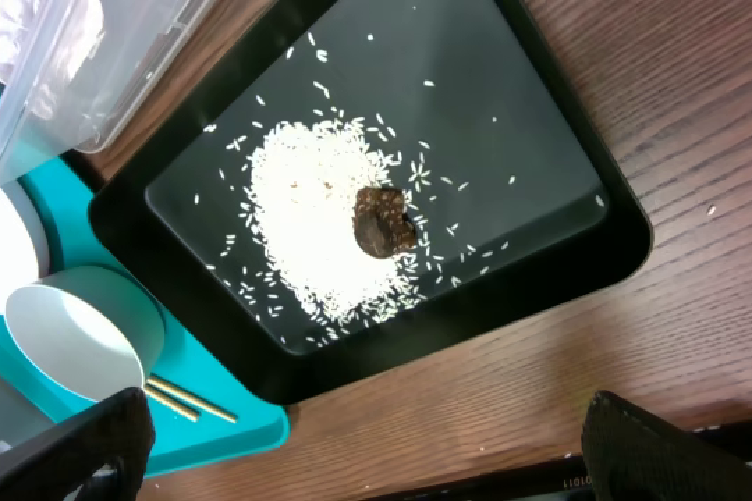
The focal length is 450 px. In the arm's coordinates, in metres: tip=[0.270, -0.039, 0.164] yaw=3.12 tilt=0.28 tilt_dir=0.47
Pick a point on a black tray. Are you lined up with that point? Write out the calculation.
Black tray: pixel (566, 216)
Where the gripper would land: (449, 146)
Error right in the picture ~ 0.065 m
Error up in the picture ~ -0.032 m
Picture right, in the arm's axes = (cos(yaw), sin(yaw)) = (cos(3.12), sin(3.12)) = (-1.000, 0.022)
Picture up, in the arm's axes = (-sin(yaw), cos(yaw)) = (-0.022, -1.000)
Move = error right * picture right + error up * picture up = 0.065 * (-1.000, 0.022) + (-0.032) * (-0.022, -1.000) = (-0.064, 0.033) m
Target = tip + move = (0.270, -0.039) + (-0.064, 0.033) = (0.206, -0.006) m
Distance to move = sqrt((-0.064)**2 + 0.033**2) = 0.072 m
Lined up (within 0.02 m)? 0.072 >= 0.02, so no
